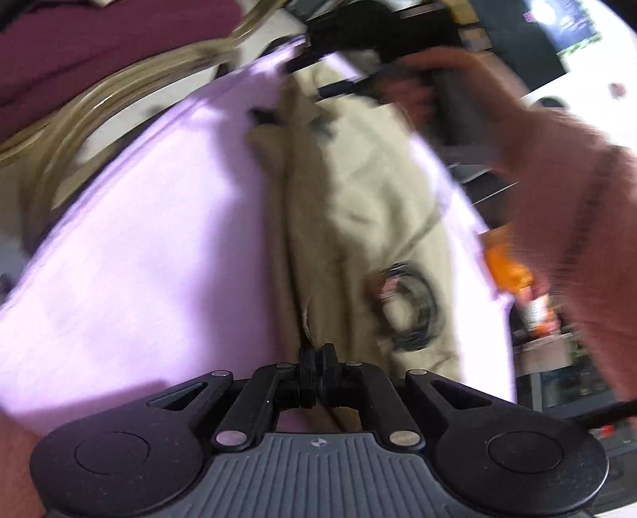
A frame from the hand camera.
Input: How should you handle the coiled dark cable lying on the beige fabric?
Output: Lift gently, keeping it coiled
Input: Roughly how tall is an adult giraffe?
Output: An adult giraffe is usually about 4.5 to 5.5 metres tall.
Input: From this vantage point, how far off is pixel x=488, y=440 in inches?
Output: The image puts pixel x=488, y=440 at a depth of 2.1 inches.
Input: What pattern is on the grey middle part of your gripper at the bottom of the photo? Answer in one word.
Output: Ridged
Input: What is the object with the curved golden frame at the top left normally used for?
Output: It looks like a chair, which is normally used for sitting on.
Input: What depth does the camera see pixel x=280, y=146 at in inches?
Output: Measured from the camera, pixel x=280, y=146 is 8.4 inches away.
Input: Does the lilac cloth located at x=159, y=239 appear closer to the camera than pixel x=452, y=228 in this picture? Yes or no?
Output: yes
